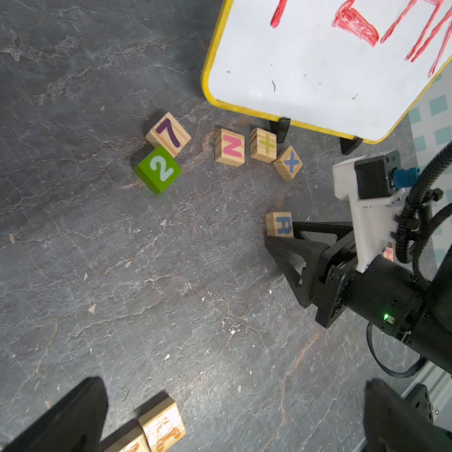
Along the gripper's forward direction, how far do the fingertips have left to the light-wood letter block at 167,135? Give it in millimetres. 203 millimetres
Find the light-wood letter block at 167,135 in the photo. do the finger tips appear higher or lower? lower
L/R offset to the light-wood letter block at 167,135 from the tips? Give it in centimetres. left by 5.9 centimetres
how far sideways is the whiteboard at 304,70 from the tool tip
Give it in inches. right by 3.0 inches
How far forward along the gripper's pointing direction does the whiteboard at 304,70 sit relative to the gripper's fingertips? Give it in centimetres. 27.0 centimetres
